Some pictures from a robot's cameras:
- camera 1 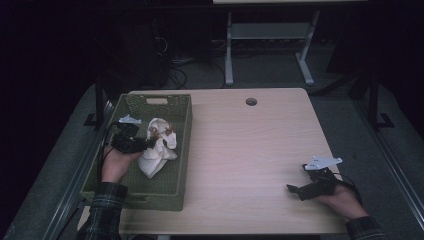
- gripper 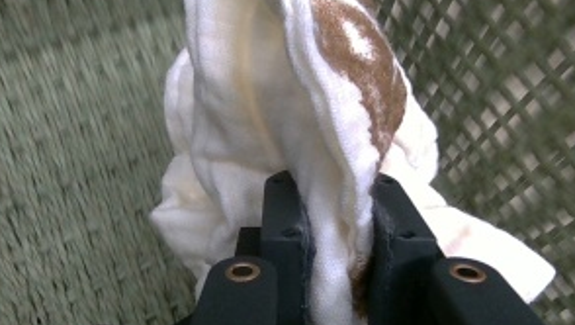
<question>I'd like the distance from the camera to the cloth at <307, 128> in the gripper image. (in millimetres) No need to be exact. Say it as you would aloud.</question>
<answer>ninety-two millimetres</answer>
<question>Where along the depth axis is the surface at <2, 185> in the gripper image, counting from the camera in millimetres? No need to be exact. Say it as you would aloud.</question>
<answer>one hundred ninety-eight millimetres</answer>
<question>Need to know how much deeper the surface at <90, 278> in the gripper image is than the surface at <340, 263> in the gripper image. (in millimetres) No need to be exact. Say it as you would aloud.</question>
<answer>ninety-eight millimetres</answer>
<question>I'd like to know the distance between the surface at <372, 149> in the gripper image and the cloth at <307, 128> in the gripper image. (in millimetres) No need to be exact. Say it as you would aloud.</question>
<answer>fourteen millimetres</answer>
